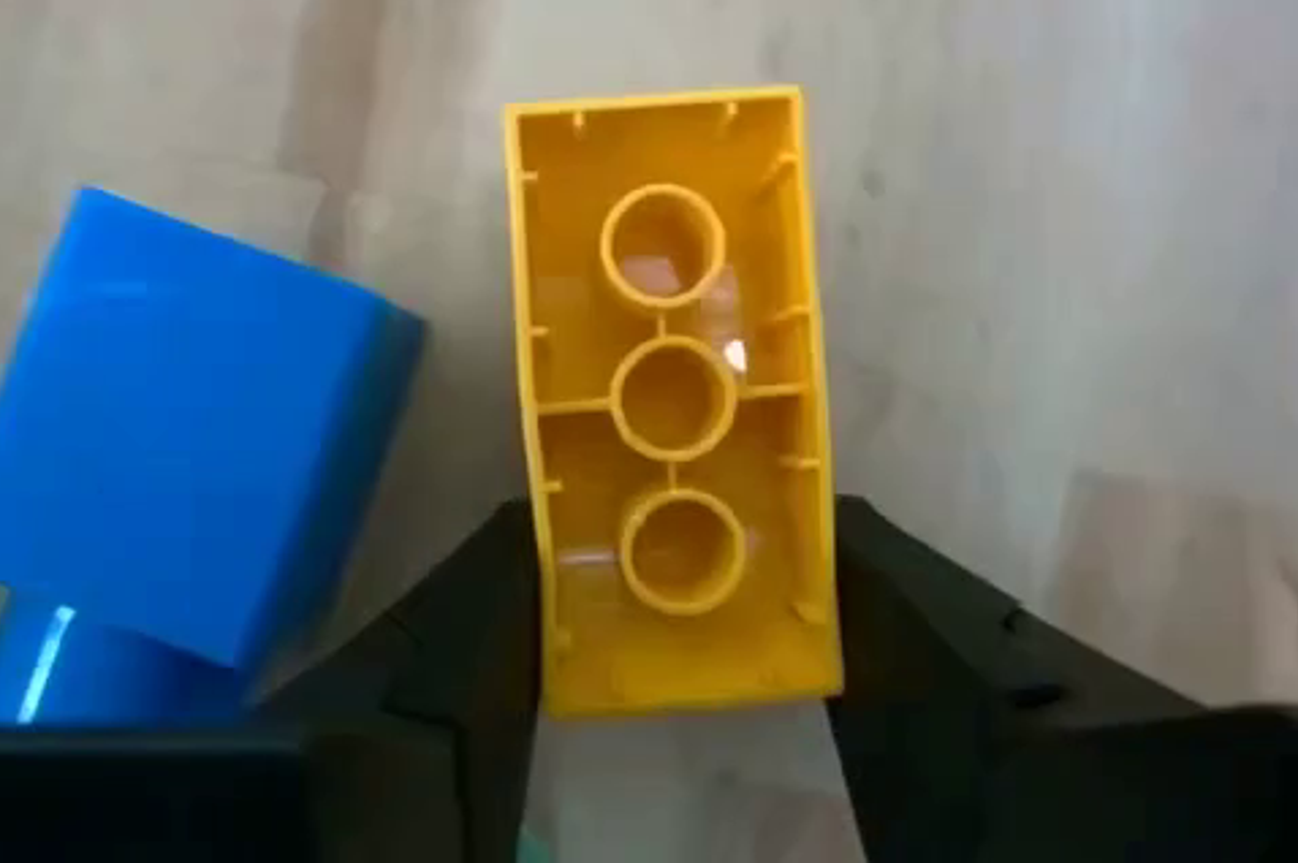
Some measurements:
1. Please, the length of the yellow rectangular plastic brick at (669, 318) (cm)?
6.4
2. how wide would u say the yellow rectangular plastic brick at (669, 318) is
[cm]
3.1
